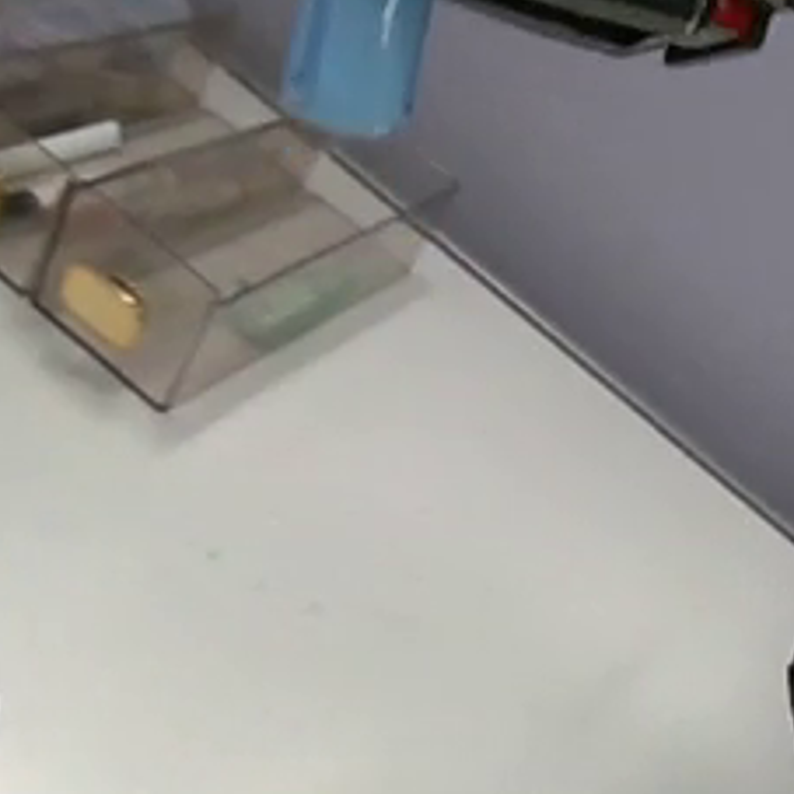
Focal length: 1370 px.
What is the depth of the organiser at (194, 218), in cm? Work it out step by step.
Actual size ≈ 9.9 cm
Opposite edges: (195, 149), (297, 336)
Size in the image = √((297 - 195)² + (336 - 149)²) = 213 px
Distance = focal length × actual size / size in the image = 1370 × 9.9 / 213 = 63.7 cm
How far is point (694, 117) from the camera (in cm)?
74.4
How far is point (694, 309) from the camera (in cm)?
78.2
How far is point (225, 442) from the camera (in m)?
0.577
